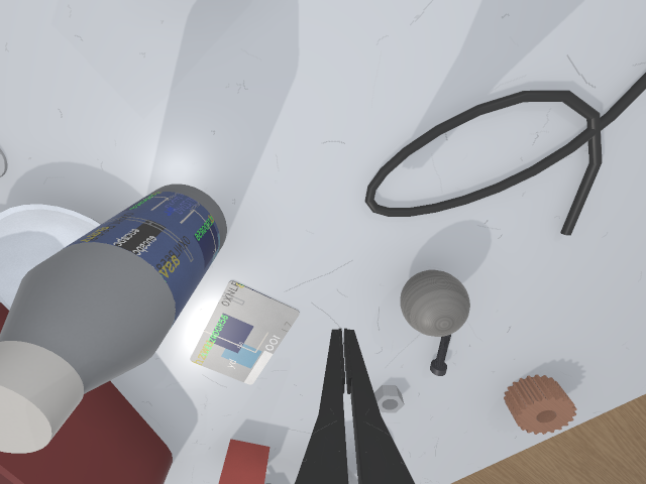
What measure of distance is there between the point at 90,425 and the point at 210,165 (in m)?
0.217

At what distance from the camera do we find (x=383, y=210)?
0.622 ft

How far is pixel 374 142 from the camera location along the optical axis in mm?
178

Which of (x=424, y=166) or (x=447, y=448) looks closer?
(x=424, y=166)

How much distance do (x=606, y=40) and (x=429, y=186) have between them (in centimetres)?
10.0

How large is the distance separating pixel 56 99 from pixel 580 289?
1.092 ft

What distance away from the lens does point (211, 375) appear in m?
0.258

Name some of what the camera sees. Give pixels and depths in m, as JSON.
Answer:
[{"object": "card", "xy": [243, 333], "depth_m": 0.237}, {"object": "bolt", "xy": [438, 362], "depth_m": 0.238}, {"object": "bottle", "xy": [85, 320], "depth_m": 0.099}, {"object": "nut", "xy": [389, 393], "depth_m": 0.253}, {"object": "ball", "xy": [435, 303], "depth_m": 0.181}, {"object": "gear", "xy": [537, 400], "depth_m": 0.237}]

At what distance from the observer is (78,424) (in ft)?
0.749

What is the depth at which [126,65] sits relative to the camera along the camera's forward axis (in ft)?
0.531

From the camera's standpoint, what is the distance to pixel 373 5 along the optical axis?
151 millimetres

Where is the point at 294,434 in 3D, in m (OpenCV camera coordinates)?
(-0.026, 0.172, 0.289)

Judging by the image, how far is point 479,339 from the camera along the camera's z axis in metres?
0.238

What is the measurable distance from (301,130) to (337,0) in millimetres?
60

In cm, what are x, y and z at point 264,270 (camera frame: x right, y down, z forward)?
(-3.9, 1.9, 21.5)

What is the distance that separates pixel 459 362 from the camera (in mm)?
248
